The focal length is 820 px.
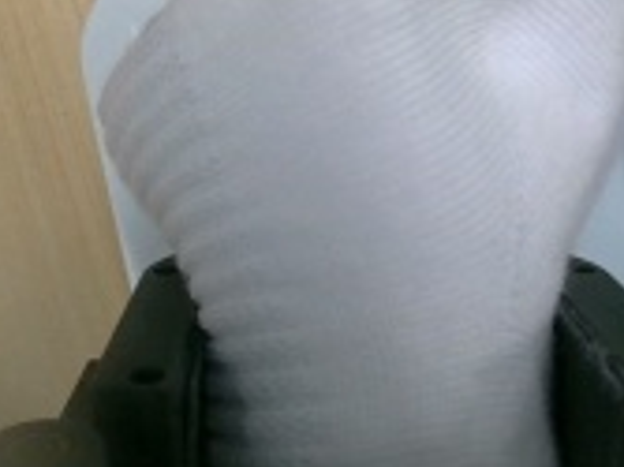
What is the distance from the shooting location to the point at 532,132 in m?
0.083

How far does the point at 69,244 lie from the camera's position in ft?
0.665

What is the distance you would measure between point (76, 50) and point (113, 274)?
5.6 centimetres

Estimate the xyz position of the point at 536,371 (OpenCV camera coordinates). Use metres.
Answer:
(0.024, 0.015, 0.086)

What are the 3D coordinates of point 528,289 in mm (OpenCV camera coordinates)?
(22, 6, 84)

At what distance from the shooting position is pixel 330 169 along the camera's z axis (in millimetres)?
80

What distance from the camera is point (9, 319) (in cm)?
20.2

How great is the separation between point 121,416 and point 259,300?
1.9cm

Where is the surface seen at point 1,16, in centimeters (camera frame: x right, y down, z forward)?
(-7.6, -5.3, 19.9)

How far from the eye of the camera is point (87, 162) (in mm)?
202

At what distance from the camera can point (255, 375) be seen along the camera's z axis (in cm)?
8.4

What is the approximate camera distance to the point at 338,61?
79 mm

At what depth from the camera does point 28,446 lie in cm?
6.7

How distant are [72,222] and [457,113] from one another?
5.64 inches

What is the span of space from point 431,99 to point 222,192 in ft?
0.075

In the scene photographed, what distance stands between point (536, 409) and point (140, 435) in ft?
0.135

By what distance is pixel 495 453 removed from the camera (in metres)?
0.082

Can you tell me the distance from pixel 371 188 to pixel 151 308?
0.028 metres
